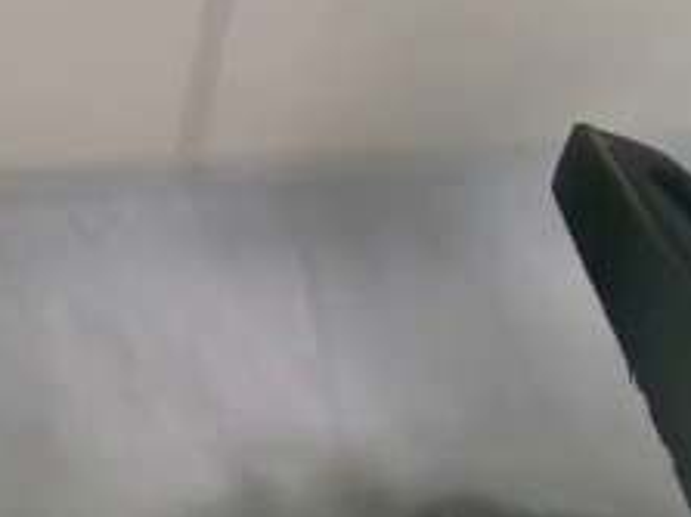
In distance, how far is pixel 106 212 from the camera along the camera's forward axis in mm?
962

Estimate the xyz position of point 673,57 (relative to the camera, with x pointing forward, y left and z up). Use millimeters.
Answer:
(870, -252, 161)

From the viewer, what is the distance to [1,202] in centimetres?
93.7

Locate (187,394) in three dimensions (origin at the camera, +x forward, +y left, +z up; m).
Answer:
(0.902, 0.142, -0.122)

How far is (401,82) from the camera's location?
821mm

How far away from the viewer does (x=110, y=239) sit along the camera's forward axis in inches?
37.37

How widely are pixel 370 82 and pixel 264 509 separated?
367 mm

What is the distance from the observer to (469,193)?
1.072 meters

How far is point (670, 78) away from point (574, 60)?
0.340ft

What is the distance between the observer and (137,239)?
3.139 feet

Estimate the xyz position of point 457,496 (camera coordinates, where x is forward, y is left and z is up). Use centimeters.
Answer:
(92.2, -8.9, -20.5)

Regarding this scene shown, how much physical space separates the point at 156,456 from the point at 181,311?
140mm

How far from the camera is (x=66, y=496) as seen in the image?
83.3 cm

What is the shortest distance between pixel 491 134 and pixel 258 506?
0.380m

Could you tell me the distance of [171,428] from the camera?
0.883 m

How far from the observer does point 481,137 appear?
0.930 metres

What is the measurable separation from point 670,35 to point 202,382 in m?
0.473

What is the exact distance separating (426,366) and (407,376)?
21 mm
